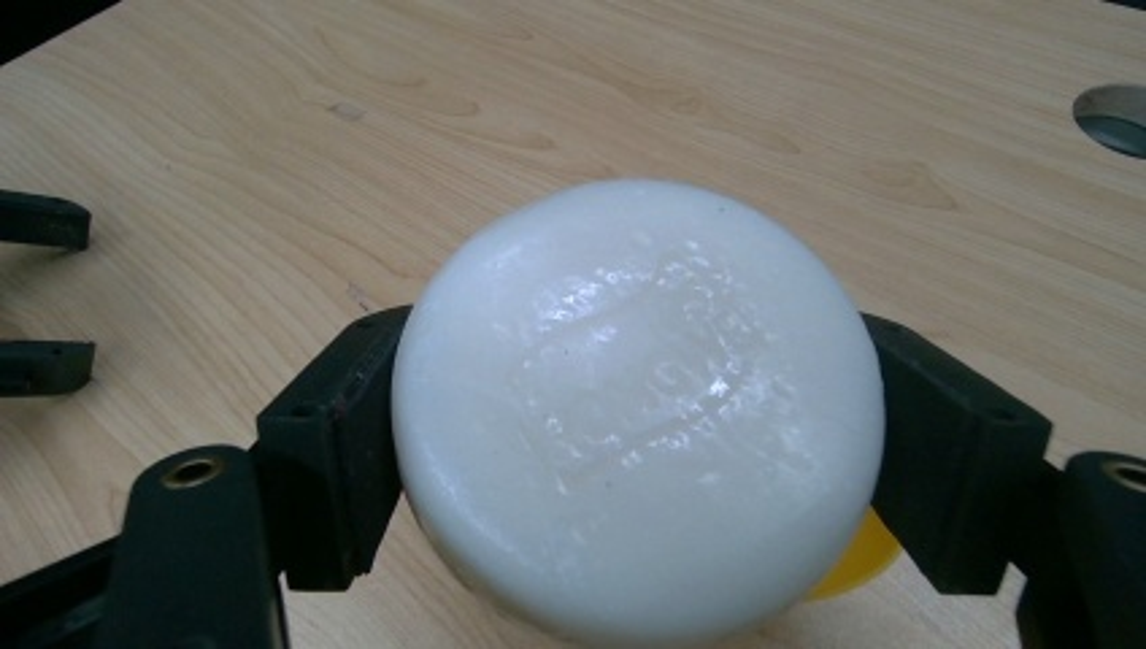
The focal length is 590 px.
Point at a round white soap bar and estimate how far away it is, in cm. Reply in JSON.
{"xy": [639, 388], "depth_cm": 7.1}
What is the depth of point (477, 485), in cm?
6.8
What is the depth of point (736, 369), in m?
0.072
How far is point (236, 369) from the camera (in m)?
0.229
